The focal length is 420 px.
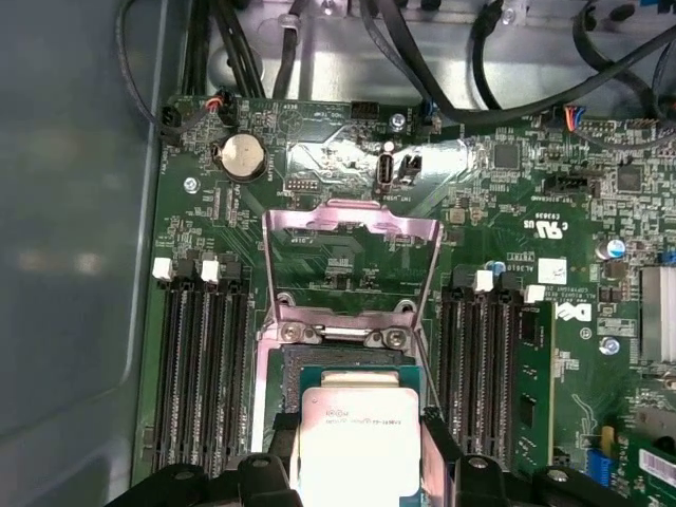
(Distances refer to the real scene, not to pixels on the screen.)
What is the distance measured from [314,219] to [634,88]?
0.540 ft

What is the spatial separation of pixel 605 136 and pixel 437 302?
113 millimetres

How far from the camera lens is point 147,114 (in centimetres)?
17.1

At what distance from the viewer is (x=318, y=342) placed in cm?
18.4

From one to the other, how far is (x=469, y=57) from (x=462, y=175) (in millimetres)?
68

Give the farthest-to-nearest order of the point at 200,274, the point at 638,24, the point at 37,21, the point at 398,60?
the point at 638,24
the point at 200,274
the point at 398,60
the point at 37,21

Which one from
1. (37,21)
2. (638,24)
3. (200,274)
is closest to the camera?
(37,21)

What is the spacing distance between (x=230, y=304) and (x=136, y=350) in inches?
1.81

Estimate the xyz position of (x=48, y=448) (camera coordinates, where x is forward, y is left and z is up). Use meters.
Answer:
(0.134, 0.093, -0.061)

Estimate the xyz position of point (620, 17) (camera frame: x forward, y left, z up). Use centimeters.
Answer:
(21.6, -14.8, 12.5)

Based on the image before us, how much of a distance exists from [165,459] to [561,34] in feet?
0.928

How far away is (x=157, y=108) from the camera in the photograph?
19.3 centimetres

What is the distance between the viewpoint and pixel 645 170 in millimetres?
195

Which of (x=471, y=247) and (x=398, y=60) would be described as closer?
(x=398, y=60)

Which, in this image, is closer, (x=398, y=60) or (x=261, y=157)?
(x=398, y=60)

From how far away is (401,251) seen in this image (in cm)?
19.3

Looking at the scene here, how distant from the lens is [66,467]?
144mm

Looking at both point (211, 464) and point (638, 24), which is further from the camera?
point (638, 24)

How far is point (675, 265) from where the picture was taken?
18.6 centimetres

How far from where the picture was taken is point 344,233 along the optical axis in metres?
0.193

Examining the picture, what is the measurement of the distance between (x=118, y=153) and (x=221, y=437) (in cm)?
12.8

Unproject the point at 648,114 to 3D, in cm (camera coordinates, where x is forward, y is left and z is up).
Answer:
(20.1, -15.1, 7.0)

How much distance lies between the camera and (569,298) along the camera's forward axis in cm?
19.0
